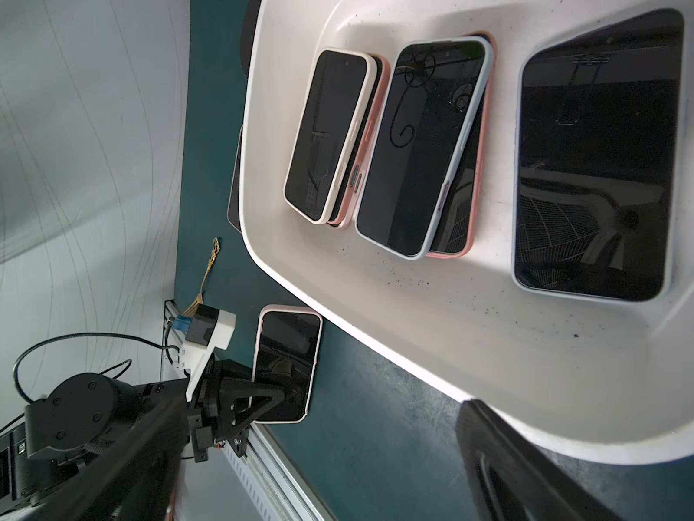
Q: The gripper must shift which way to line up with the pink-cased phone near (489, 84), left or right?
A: right
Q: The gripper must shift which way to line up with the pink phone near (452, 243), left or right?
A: right
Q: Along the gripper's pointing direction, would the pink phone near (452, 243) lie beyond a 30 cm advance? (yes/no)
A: no
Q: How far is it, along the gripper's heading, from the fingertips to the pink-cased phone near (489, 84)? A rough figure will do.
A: around 17 cm
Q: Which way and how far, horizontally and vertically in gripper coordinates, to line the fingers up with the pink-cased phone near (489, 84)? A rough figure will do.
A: right: 12 cm, then up: 10 cm
